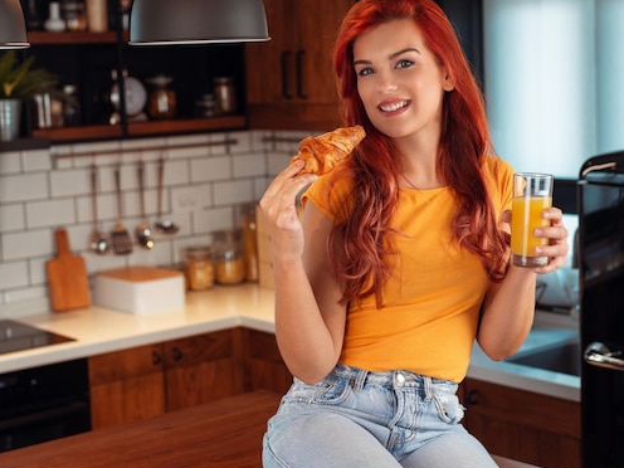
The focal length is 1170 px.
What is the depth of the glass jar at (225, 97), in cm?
487.1
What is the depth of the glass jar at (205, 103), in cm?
482.4
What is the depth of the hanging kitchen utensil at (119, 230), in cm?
472.3
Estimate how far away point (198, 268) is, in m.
4.863
